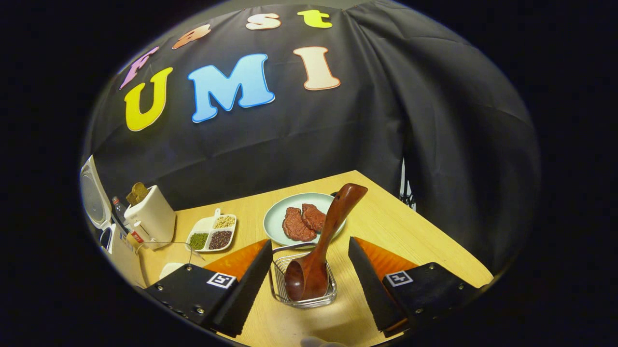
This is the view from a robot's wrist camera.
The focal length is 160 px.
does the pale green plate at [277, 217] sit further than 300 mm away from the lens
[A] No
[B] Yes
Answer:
[B] Yes
